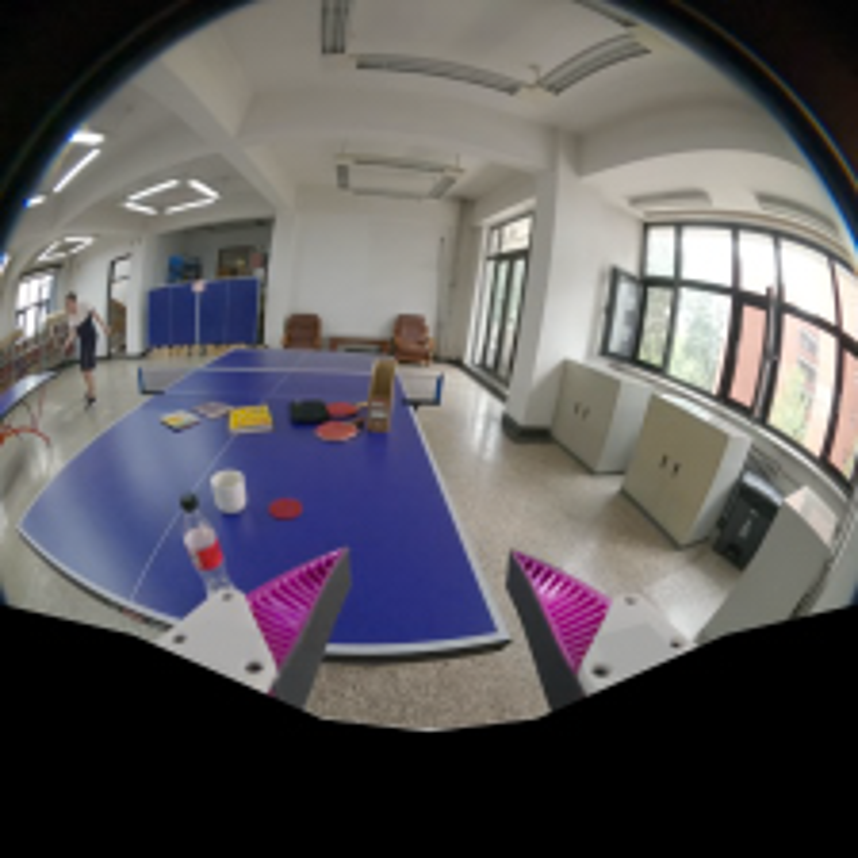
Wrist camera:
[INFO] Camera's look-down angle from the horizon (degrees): 21
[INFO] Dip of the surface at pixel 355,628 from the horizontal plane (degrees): 0
